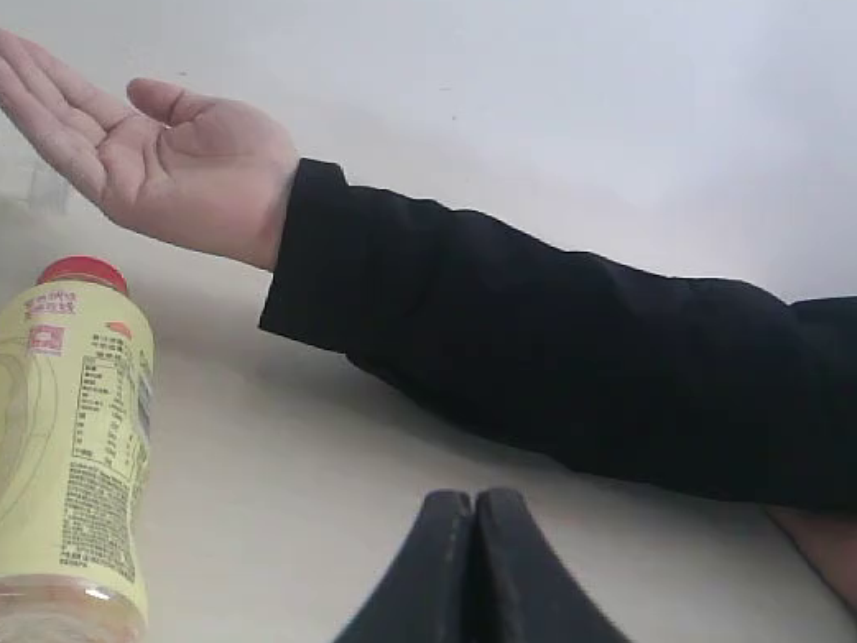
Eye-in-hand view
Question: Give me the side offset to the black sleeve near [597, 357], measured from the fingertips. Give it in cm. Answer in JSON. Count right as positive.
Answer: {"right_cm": 6.5}

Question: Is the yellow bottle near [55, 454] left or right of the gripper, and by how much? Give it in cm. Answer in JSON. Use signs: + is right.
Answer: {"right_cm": -13.4}

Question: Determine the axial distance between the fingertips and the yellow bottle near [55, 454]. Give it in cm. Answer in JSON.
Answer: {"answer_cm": 13.7}

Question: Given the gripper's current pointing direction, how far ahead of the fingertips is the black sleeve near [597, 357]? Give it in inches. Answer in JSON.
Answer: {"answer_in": 10.0}

